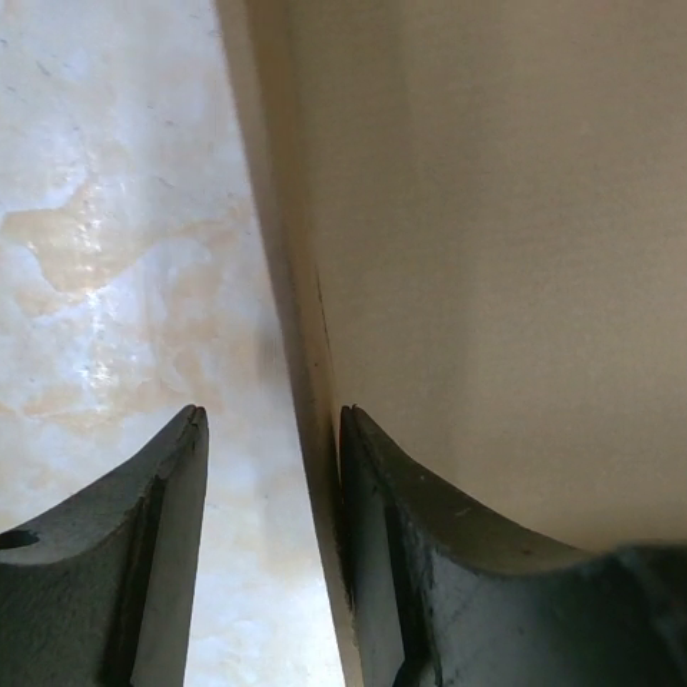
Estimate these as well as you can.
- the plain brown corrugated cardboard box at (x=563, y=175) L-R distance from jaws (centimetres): 7.3 to the right
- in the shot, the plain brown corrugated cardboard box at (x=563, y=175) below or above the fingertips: above
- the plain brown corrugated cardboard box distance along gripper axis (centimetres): 5.0
